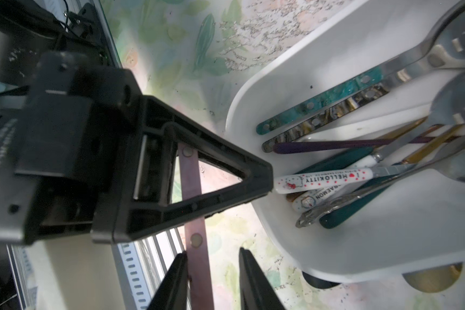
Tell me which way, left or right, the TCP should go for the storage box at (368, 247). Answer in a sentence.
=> Aligning the TCP with the storage box at (368, 247) requires a shift to the right.
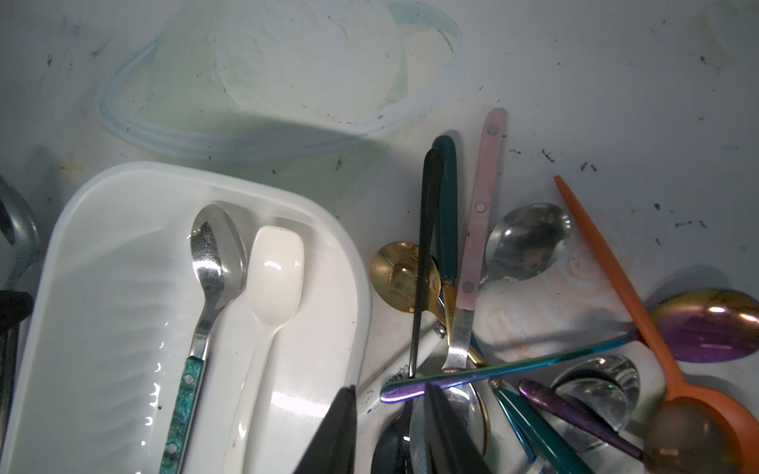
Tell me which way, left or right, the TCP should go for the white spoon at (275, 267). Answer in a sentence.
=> Aligning the TCP with the white spoon at (275, 267) requires a shift to the left.
